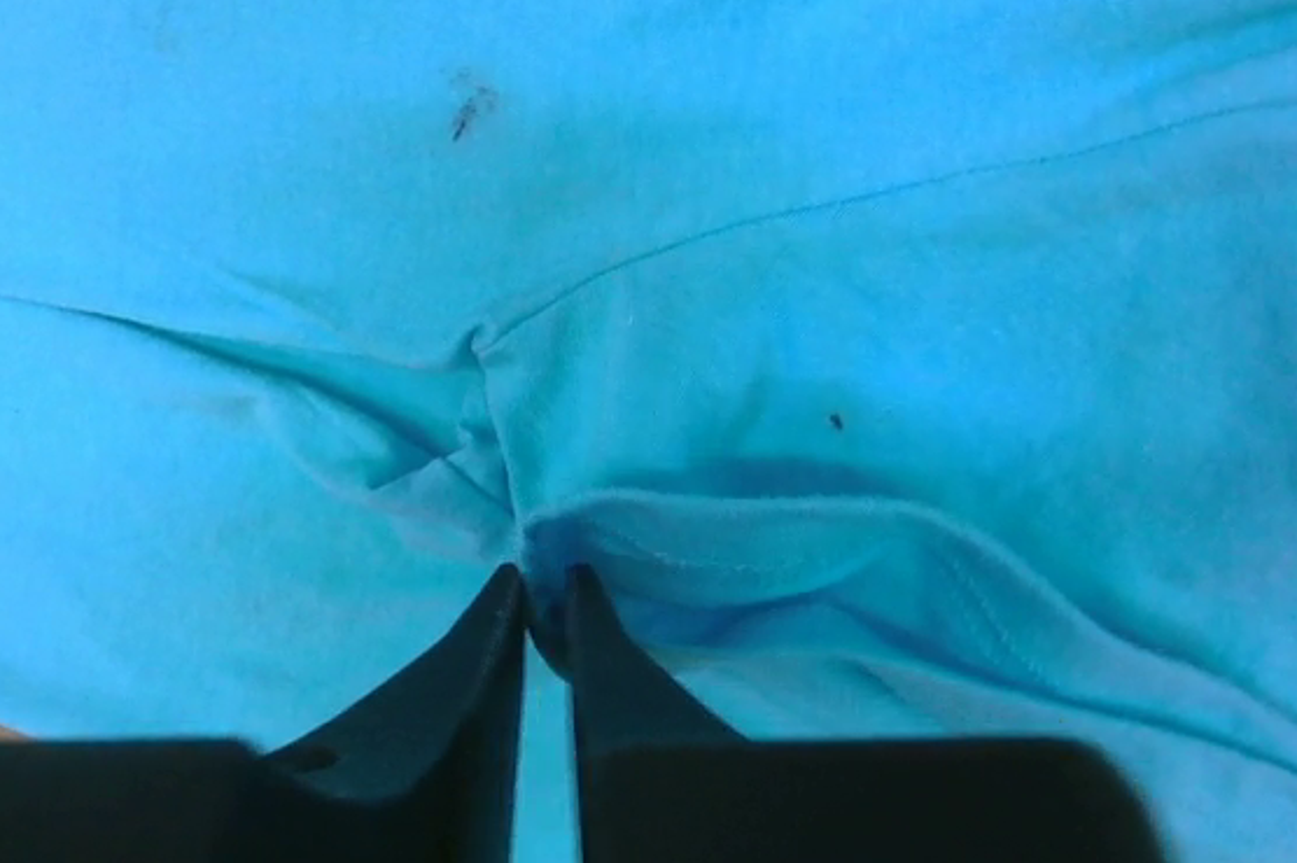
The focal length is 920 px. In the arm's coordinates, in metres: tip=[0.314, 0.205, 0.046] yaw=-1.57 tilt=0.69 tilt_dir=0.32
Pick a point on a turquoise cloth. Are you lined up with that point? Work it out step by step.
Turquoise cloth: pixel (831, 274)
Spot straight below the gripper: (558, 568)
Gap right in the picture ≈ 0.044 m
Gap up in the picture ≈ 0.049 m
Picture right, in the arm's axes = (cos(yaw), sin(yaw)) = (cos(-1.57), sin(-1.57)) = (0.001, -1.000)
Picture up, in the arm's axes = (-sin(yaw), cos(yaw)) = (1.000, 0.001)
Move = gap right × picture right + gap up × picture up = 0.044 × (0.001, -1.000) + 0.049 × (1.000, 0.001) = (0.049, -0.044) m
Target = tip + move = (0.314, 0.205) + (0.049, -0.044) = (0.363, 0.161) m
Distance to move = √(0.049² + (-0.044)²) = 0.066 m
Lined up (within 0.02 m)? 0.066 ≥ 0.02, so no
